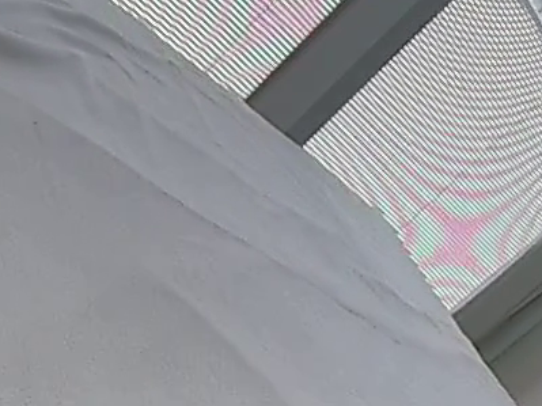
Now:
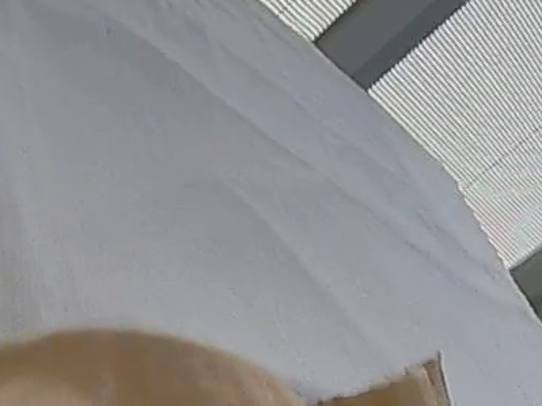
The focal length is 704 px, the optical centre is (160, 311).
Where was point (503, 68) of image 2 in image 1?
[436, 116]
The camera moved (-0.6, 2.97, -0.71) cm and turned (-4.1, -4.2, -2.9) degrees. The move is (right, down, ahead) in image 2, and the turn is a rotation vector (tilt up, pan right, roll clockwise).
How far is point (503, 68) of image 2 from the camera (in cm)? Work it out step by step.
Same point in image 1: (436, 116)
Lens distortion: too large to triangulate
Estimated depth ~ 149.0 cm
